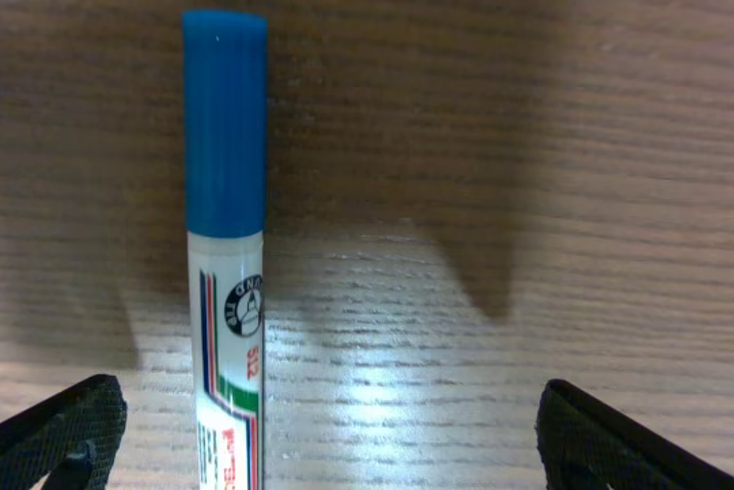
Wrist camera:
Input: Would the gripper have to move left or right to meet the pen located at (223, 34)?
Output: left
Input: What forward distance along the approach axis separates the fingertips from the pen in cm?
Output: 1.1 centimeters
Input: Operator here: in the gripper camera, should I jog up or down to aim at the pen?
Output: up
